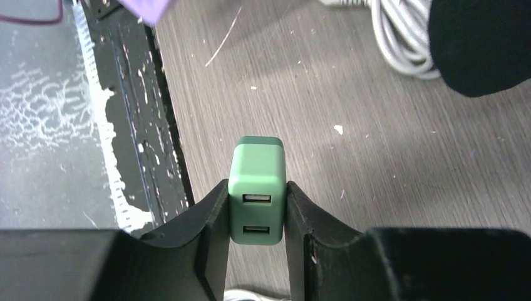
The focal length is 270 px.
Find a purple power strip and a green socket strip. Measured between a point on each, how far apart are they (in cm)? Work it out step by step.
Purple power strip: at (153, 12), depth: about 22.7 cm
Green socket strip: at (257, 178), depth: about 11.6 cm
Gap in the image plane: about 15.7 cm
Depth gap = 22.7 - 11.6 = 11.1 cm
Total distance = sqrt(gap in the image plane^2 + depth gap^2) = sqrt(15.7^2 + 11.1^2) = 19.2 cm
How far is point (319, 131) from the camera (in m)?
0.278
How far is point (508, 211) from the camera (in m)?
0.218
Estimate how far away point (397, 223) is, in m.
0.249
